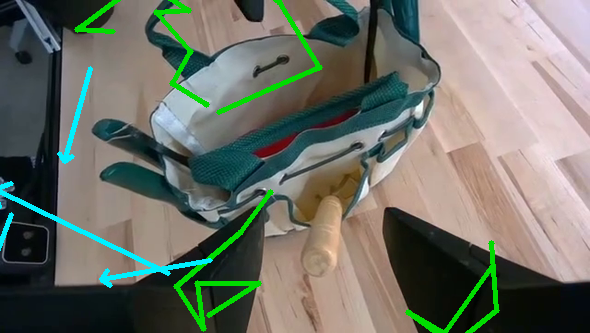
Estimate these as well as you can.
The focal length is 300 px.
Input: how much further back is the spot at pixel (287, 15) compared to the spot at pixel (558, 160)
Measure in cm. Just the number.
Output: 12.4
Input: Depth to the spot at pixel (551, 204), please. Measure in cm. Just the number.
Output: 27.4
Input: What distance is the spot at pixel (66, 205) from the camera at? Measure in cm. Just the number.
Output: 35.2
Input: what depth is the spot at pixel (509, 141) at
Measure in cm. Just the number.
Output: 30.1
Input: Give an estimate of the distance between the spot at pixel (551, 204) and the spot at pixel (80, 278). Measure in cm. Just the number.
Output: 47.7
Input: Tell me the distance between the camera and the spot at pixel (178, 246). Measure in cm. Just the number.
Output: 31.2
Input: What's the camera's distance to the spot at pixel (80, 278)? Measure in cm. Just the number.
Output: 31.5
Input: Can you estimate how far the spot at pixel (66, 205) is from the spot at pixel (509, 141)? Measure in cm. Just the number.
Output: 50.0
